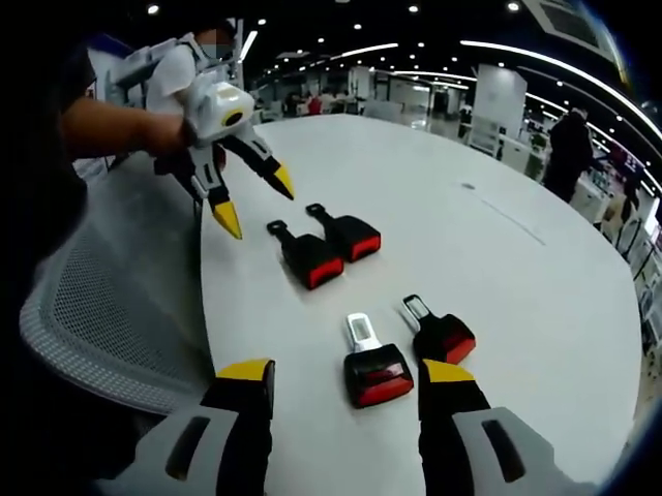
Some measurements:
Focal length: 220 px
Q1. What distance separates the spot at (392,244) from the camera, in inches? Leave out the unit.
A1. 12.3

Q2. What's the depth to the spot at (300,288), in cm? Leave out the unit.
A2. 25.3

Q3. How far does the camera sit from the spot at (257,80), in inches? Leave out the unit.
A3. 150.3

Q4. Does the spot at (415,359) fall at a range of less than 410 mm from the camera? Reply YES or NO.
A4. YES

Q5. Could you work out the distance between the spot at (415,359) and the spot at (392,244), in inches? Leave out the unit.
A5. 6.8

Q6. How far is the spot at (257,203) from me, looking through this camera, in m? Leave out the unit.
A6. 0.412

